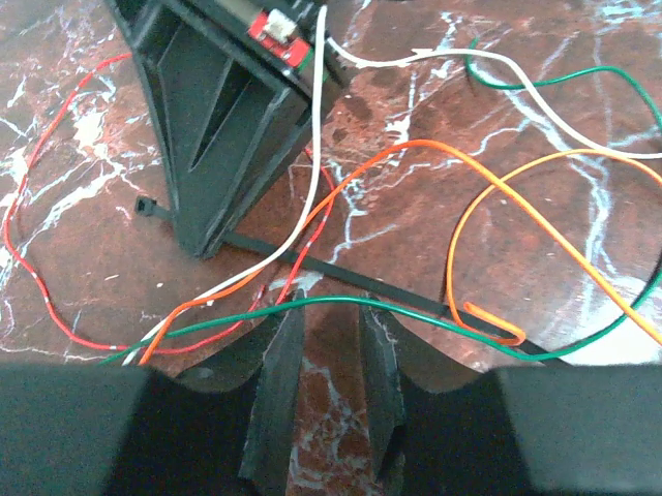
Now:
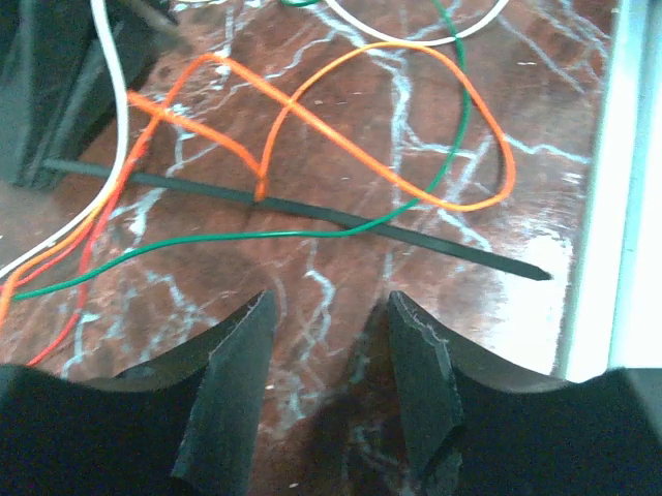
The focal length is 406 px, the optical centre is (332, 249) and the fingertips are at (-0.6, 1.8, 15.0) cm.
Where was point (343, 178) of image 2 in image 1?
[524, 298]
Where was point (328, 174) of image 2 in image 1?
[508, 289]
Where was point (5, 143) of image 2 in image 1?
[193, 219]
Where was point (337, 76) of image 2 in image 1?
[528, 177]
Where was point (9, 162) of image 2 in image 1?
[196, 237]
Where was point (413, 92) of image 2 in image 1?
[613, 210]
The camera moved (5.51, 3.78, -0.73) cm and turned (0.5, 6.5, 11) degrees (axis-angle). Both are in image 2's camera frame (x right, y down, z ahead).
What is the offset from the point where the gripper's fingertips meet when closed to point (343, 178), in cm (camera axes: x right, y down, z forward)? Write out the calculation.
Same point in image 1: (524, 298)
Lens distortion: small
Without the rotation = (524, 298) rotated by (-0.5, -6.5, -11) degrees = (476, 268)
Shift in x = 476 - 343 = 133 px
Pixels from centre = 476 - 332 = 144 px
Depth = (focal length * move right - pixels from centre * move ahead) / shift = (406 * 5.51 - 144 * (-0.73)) / 133 = (2237.06 - (-105.12)) / 133 = 2342.18 / 133 = 17.6 cm
Right of the camera = (x - centre x) * depth / focal length = (343 - 332) * 17.6 / 406 = 0.5 cm
Down from the camera = (y - centre y) * depth / focal length = (178 - 249) * 17.6 / 406 = -3.1 cm
Offset = (right, down, depth) - fingertips = (0.5, -3.1, 17.6) - (-0.6, 1.8, 15.0) = (1.1, -4.9, 2.6) cm
Between the fingers? no
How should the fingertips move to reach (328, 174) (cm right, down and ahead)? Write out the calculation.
Same point in image 1: (508, 289)
Lens distortion: small
Without the rotation = (508, 289) rotated by (-0.5, -6.5, -11) degrees = (460, 262)
Shift in x = 460 - 328 = 132 px
Pixels from centre = 460 - 332 = 128 px
Depth = (focal length * move right - pixels from centre * move ahead) / shift = (406 * 5.51 - 128 * (-0.73)) / 132 = (2237.06 - (-93.44)) / 132 = 2330.5 / 132 = 17.7 cm
Right of the camera = (x - centre x) * depth / focal length = (328 - 332) * 17.7 / 406 = -0.2 cm
Down from the camera = (y - centre y) * depth / focal length = (174 - 249) * 17.7 / 406 = -3.3 cm
Offset = (right, down, depth) - fingertips = (-0.2, -3.3, 17.7) - (-0.6, 1.8, 15.0) = (0.4, -5.1, 2.7) cm
Between the fingers? no
